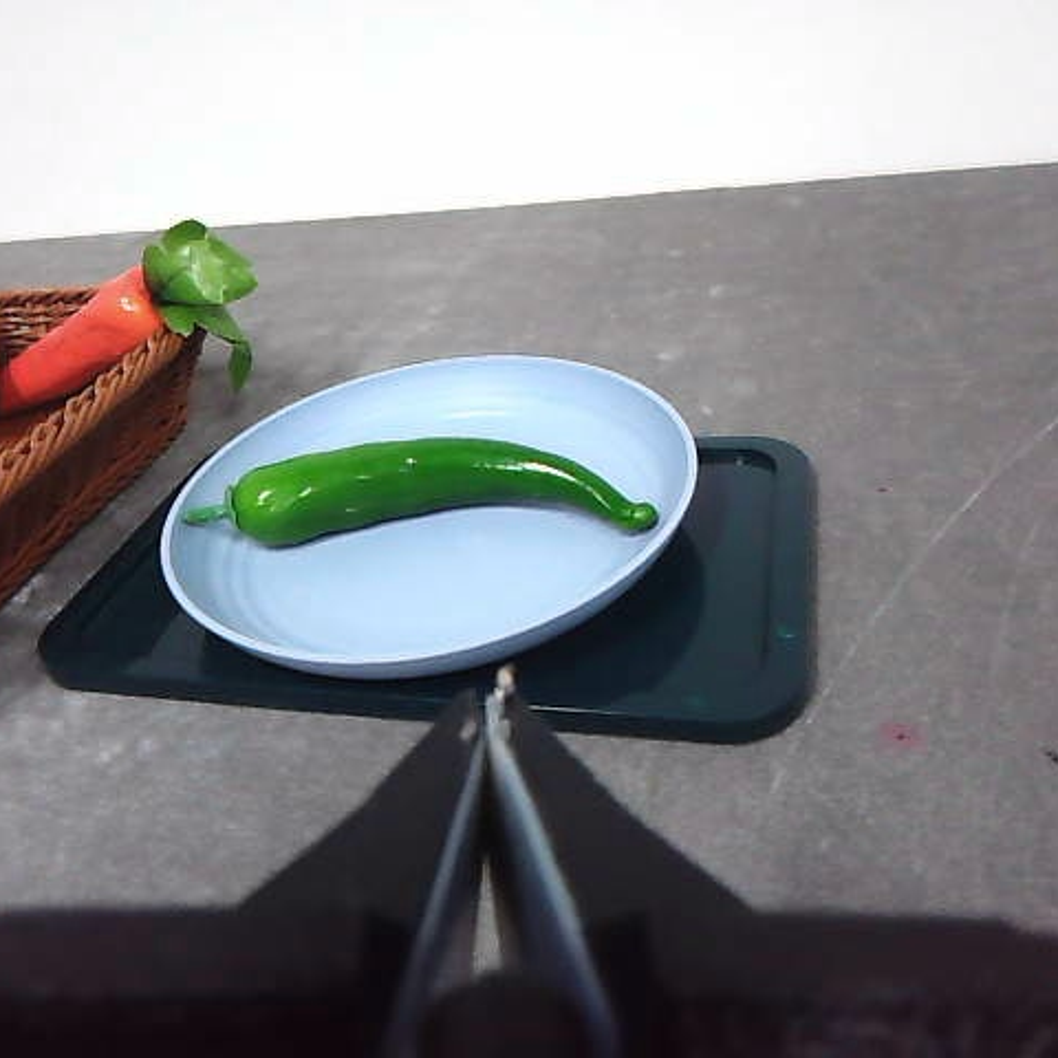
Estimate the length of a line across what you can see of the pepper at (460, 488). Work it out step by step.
Actual size ≈ 14.5 cm
Endpoints: (224, 498), (608, 482)
Apparent size = √((608 - 224)² + (498 - 482)²) = 384 px
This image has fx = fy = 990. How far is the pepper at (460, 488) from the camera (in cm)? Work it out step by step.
Distance from the camera = focal length × actual size / apparent size = 990 × 14.5 / 384 = 37.4 cm
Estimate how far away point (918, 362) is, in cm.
44.8
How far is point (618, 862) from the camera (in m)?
0.086
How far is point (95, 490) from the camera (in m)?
0.434
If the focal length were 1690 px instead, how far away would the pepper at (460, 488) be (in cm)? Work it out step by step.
Distance from the camera = focal length × actual size / apparent size = 1690 × 14.5 / 384 = 63.8 cm
